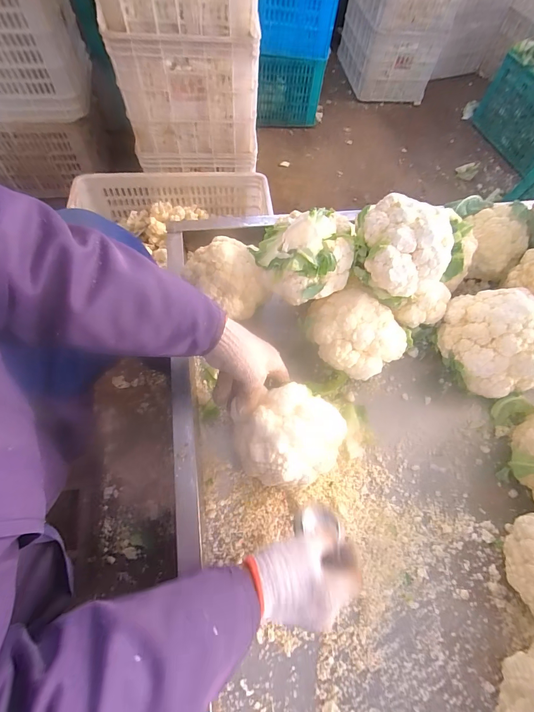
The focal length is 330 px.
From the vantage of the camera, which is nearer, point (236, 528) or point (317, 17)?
point (236, 528)

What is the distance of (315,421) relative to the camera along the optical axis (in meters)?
0.42

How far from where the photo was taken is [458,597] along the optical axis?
1.492ft

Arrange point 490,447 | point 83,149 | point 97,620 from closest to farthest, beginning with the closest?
point 97,620 < point 490,447 < point 83,149

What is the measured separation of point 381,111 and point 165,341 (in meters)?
1.85

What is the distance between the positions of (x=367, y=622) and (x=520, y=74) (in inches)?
79.82

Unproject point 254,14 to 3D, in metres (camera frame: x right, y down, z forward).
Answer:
(-0.026, -0.718, 0.690)

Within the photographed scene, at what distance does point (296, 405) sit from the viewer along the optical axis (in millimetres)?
420

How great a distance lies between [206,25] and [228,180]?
0.30 meters

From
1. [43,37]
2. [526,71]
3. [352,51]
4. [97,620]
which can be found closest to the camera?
[97,620]

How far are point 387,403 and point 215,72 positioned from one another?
0.84m

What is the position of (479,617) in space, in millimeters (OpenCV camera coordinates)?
(289, 355, 447)

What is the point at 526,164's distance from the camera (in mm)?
1441

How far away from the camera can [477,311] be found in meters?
0.55

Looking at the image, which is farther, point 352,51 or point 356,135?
point 352,51

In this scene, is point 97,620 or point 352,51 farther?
point 352,51

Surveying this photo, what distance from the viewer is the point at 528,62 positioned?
4.476 feet

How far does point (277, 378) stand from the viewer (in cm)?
46.7

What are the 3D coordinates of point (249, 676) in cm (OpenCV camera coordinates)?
(-2.2, 39.2, 40.2)

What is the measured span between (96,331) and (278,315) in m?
0.38

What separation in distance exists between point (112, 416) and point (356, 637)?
2.283 ft

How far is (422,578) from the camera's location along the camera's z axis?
46.0 centimetres

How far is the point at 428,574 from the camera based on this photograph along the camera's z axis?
463mm
